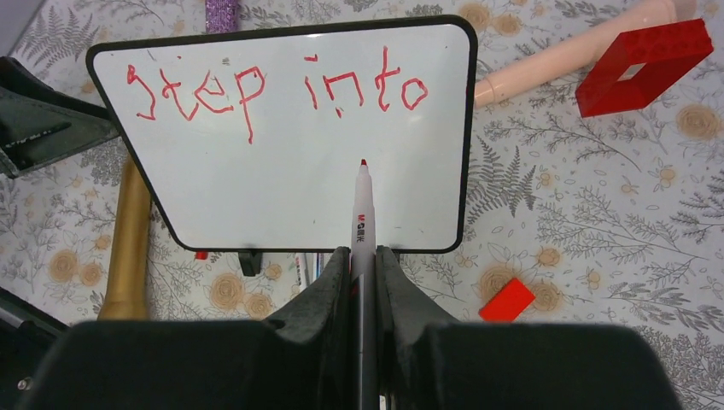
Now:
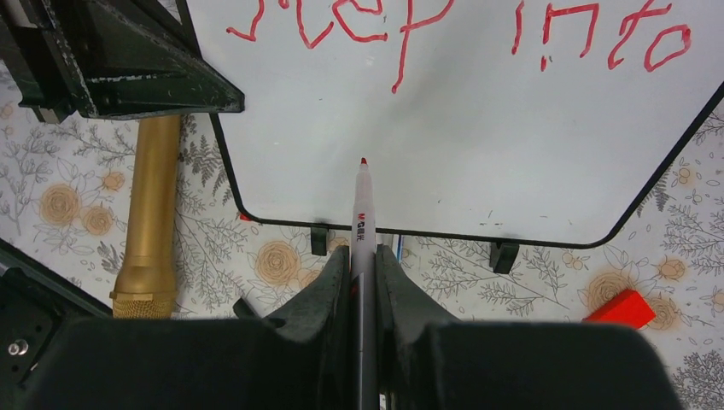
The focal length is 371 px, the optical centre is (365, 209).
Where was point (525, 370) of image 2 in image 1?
on the gripper
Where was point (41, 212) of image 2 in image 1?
[49, 273]
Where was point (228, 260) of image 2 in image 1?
[189, 294]
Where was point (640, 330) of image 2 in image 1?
[530, 313]
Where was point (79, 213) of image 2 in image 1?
[77, 270]
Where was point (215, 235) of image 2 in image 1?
[179, 274]
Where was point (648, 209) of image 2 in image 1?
[520, 210]
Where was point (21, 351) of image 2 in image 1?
[27, 387]
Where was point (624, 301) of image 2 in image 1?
[507, 287]
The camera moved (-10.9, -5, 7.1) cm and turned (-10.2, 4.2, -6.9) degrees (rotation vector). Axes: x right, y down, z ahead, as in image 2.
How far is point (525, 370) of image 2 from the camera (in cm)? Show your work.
Same point in image 1: it moves with the camera, so can't triangulate
Estimated depth: about 3.1 cm
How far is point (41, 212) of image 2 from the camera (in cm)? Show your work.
Same point in image 1: (49, 273)
Lens distortion: small
Without the rotation = (49, 273) rotated by (10.2, -4.2, 6.9) degrees = (-1, 166)
Parallax in y = 166 - 212 = -46 px
Pixels from centre = 166 - 209 = -43 px
Depth = (focal length * move down - pixels from centre * move ahead) / parallax = (371 * (-5) - (-43) * 7.1) / (-46) = (-1855 - (-305.3)) / (-46) = -1549.7 / (-46) = 33.7 cm
